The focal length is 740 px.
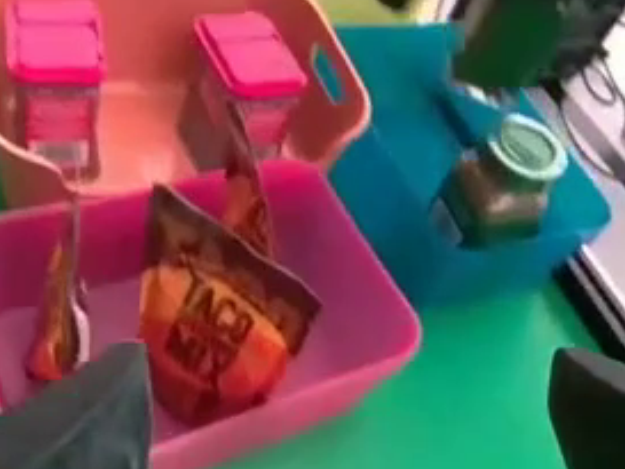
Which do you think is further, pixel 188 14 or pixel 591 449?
pixel 188 14

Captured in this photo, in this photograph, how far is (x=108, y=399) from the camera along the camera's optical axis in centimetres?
8.6

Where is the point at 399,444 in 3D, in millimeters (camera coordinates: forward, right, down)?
(383, 44, 109)

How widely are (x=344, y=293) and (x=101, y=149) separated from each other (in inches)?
7.03

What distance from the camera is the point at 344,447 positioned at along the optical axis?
1.227ft

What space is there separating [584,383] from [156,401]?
0.289m

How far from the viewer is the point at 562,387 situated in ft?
0.358

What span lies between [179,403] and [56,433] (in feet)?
0.933

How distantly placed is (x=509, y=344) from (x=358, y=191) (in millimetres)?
128

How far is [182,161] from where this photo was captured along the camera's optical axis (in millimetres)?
465

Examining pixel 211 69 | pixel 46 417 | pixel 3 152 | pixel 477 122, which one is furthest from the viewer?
pixel 477 122

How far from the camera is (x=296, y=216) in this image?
1.351 feet

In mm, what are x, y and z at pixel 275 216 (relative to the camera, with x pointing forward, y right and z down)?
(418, -21, -10)

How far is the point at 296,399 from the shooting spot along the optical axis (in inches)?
12.22

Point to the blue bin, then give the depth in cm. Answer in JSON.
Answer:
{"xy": [511, 255], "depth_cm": 41.5}

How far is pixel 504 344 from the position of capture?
444 mm

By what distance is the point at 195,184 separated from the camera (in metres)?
0.367

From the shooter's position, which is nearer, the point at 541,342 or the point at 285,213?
the point at 285,213
